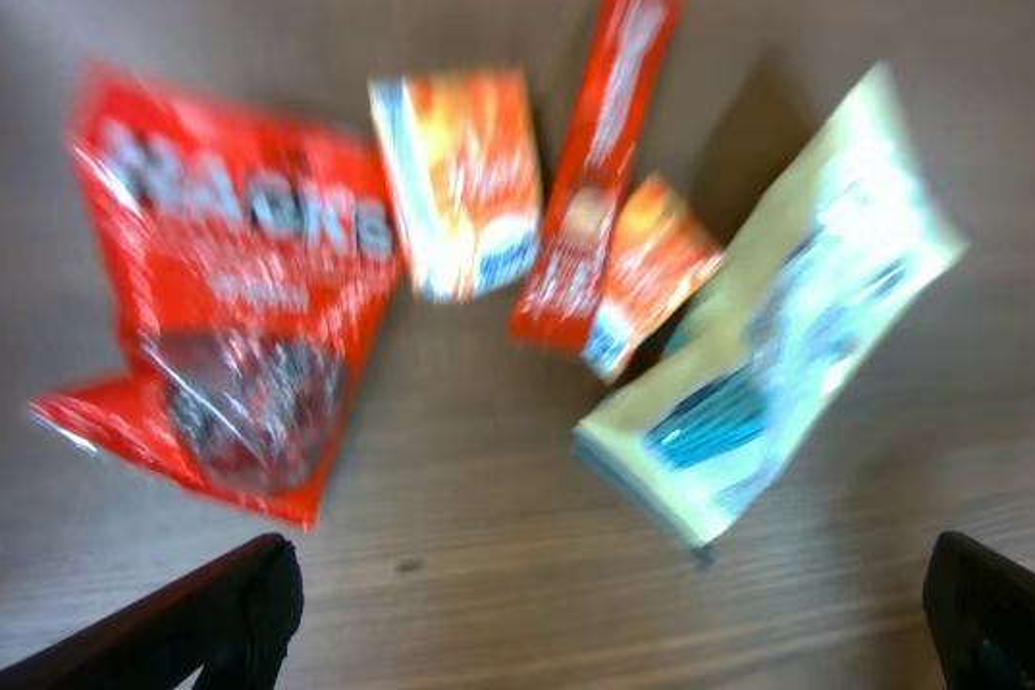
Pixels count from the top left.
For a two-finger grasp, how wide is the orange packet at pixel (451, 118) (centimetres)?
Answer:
6 cm
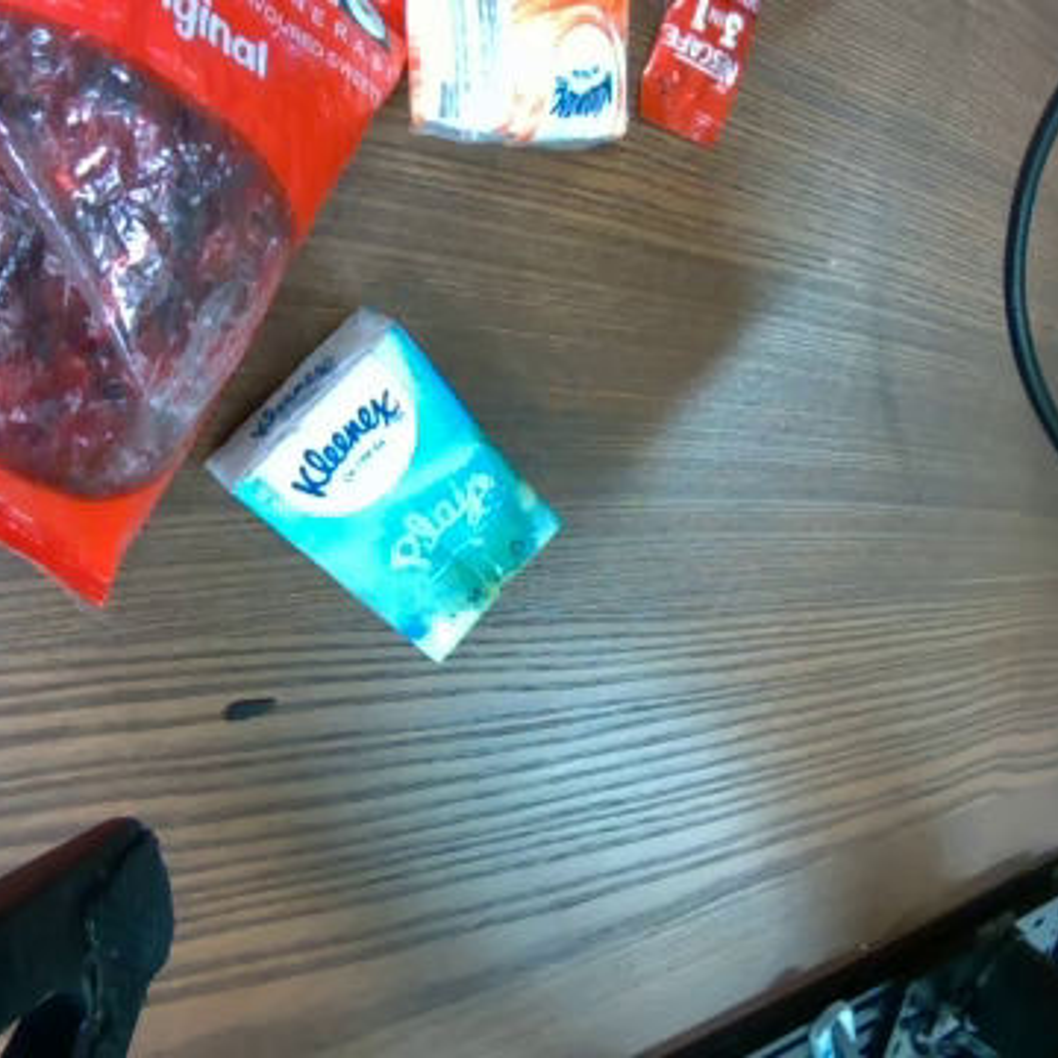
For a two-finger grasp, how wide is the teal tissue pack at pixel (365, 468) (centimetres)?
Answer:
5 cm
